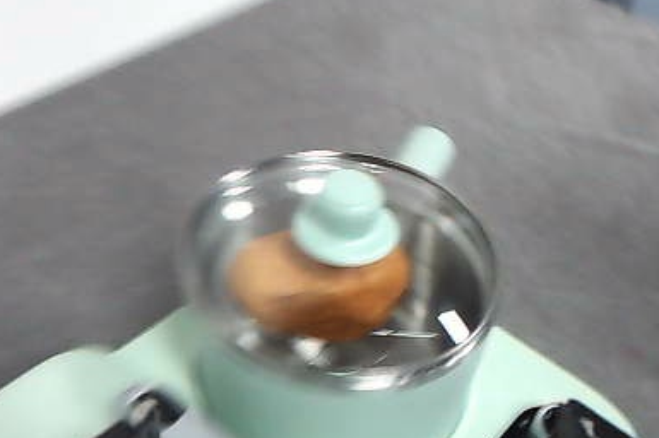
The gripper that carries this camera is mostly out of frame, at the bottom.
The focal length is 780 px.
In a straight line, how far is the lid at (355, 211) from the fingertips in cm? A rough figure will do.
Approximately 24 cm.
